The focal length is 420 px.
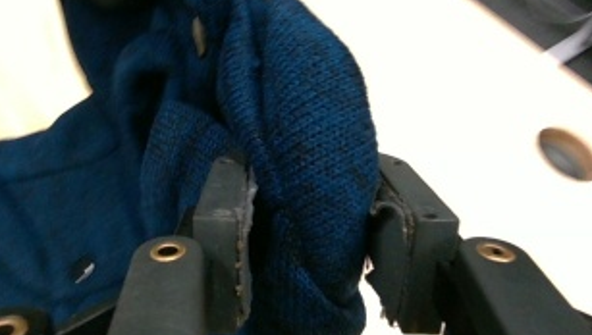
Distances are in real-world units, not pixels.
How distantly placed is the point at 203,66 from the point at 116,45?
67 millimetres

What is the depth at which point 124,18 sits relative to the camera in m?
0.137

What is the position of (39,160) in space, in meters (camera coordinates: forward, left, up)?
(0.232, 0.148, 0.004)

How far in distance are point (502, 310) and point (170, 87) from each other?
0.278 ft

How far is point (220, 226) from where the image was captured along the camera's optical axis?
7.1 cm

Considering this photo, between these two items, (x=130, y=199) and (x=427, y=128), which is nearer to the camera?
(x=130, y=199)

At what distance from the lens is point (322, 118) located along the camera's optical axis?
8.0 cm

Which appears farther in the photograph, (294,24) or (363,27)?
(363,27)

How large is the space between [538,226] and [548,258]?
0.90 inches

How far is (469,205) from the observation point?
286 millimetres

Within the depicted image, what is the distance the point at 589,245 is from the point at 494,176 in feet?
0.235

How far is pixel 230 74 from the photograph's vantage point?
0.286ft

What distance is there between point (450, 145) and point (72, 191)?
0.253 meters

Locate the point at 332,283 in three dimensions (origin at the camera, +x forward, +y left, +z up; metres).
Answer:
(0.083, -0.007, -0.023)

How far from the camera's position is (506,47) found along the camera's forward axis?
38.8 cm

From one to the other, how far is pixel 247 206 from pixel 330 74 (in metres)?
0.030

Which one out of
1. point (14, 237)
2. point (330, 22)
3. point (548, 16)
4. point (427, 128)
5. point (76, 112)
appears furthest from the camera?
point (548, 16)

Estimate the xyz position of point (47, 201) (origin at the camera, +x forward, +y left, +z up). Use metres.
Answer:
(0.223, 0.138, -0.019)

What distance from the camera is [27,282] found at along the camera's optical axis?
0.201 m

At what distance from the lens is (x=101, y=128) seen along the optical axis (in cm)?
24.2

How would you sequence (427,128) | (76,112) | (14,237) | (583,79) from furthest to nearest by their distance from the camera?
(583,79)
(427,128)
(76,112)
(14,237)

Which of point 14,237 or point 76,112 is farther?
point 76,112

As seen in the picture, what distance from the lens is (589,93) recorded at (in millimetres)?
374
